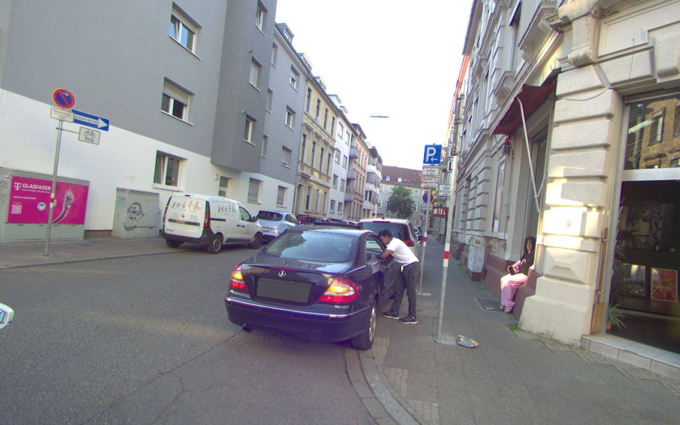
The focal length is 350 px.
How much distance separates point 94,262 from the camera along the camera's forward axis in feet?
26.2

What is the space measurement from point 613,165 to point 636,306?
12.5 feet

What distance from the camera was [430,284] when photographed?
9.25 m

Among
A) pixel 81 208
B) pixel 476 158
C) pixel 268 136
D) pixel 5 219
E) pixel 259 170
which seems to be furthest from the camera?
pixel 268 136

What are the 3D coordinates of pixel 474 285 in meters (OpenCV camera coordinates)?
(3.72, 1.70, 9.76)

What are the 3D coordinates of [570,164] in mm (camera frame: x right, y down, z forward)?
(3351, -803, 5107)

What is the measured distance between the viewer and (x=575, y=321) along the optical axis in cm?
481

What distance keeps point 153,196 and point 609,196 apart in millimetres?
12784

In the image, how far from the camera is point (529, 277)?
20.4 ft

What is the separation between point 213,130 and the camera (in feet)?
52.6

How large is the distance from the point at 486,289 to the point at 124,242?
422 inches

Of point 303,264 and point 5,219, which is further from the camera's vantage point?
point 5,219

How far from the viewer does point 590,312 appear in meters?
4.77

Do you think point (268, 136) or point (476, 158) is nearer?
point (476, 158)

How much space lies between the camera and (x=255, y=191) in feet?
69.1

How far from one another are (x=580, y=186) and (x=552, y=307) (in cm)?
172

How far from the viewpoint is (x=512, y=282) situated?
21.4ft

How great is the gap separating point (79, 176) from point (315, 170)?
854 inches

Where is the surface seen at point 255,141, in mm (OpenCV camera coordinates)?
(-4399, -3944, 17826)

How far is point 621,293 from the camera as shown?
8310 millimetres

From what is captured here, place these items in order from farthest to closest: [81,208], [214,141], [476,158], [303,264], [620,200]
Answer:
[214,141]
[476,158]
[81,208]
[620,200]
[303,264]

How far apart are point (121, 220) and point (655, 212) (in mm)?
14948

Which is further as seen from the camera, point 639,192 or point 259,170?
point 259,170
